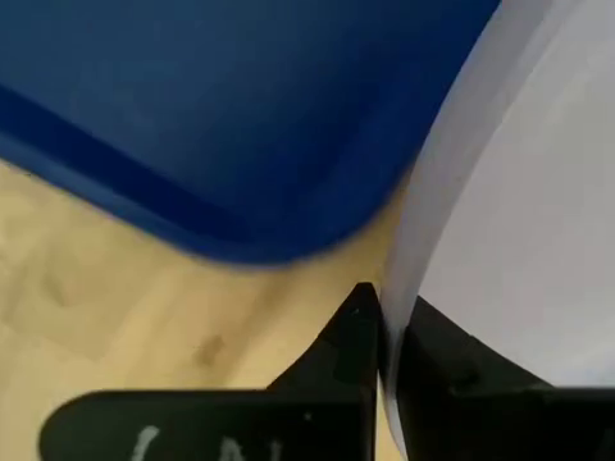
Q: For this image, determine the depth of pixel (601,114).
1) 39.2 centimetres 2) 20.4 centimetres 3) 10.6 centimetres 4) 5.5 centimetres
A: 3) 10.6 centimetres
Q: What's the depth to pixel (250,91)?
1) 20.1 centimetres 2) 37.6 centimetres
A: 1) 20.1 centimetres
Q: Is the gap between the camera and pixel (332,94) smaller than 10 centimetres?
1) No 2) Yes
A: 1) No
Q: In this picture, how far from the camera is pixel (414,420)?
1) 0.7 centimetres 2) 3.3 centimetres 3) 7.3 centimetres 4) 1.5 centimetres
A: 3) 7.3 centimetres
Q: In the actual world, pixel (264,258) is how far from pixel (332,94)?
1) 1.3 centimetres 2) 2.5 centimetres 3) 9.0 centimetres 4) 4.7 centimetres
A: 3) 9.0 centimetres
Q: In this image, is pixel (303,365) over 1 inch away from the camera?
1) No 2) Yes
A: 2) Yes
